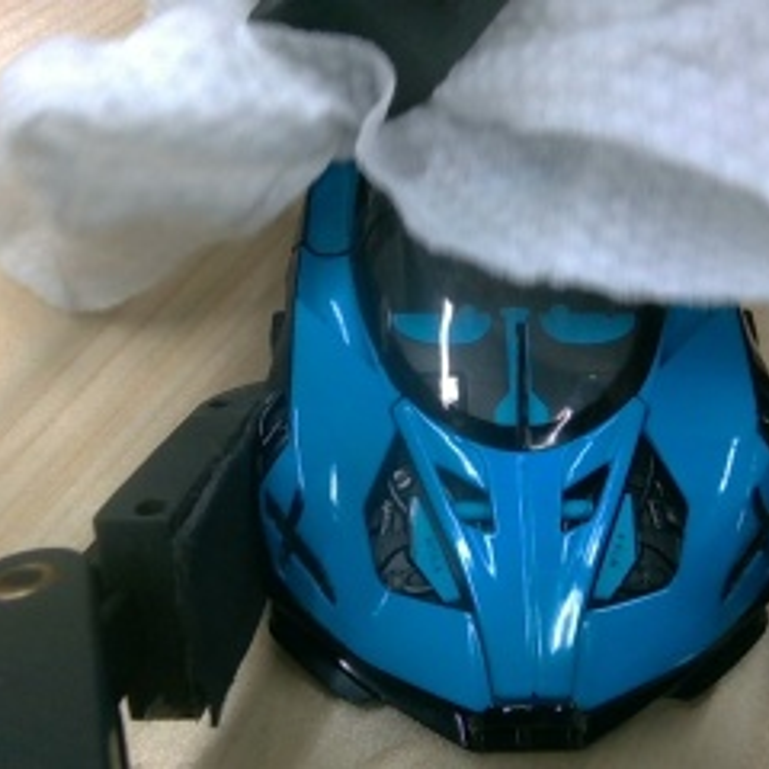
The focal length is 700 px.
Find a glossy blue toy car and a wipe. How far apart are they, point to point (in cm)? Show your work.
Glossy blue toy car: at (527, 485), depth ≈ 8.5 cm
Wipe: at (645, 155), depth ≈ 7.6 cm
Gap in the image plane ≈ 3.9 cm
Depth gap = 8.5 - 7.6 = 0.9 cm
Distance = sqrt(gap in the image plane^2 + depth gap^2) = sqrt(3.9^2 + 0.9^2) = 4.0 cm
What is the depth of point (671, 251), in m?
0.08
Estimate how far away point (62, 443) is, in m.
0.11
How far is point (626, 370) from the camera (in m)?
0.09
